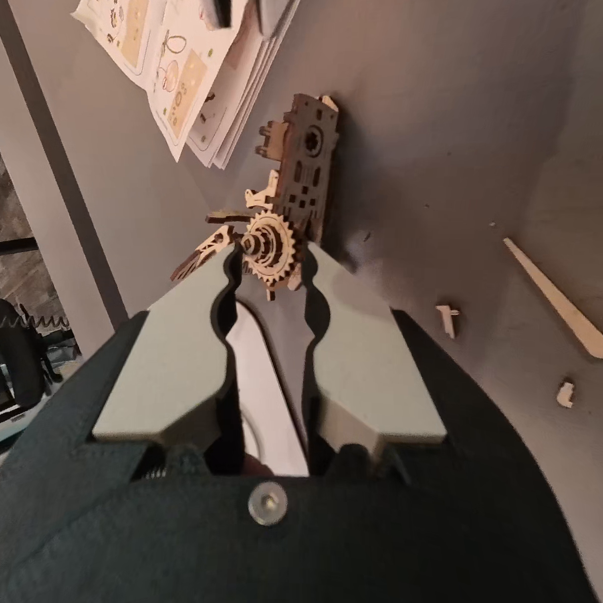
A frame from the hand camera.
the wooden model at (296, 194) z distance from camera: 14.0 cm
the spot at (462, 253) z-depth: 14.4 cm
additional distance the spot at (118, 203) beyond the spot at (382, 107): 13.3 cm
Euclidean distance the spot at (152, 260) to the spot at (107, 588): 26.5 cm
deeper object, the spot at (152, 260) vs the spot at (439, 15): the spot at (152, 260)
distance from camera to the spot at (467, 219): 13.8 cm
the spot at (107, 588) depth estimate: 4.2 cm
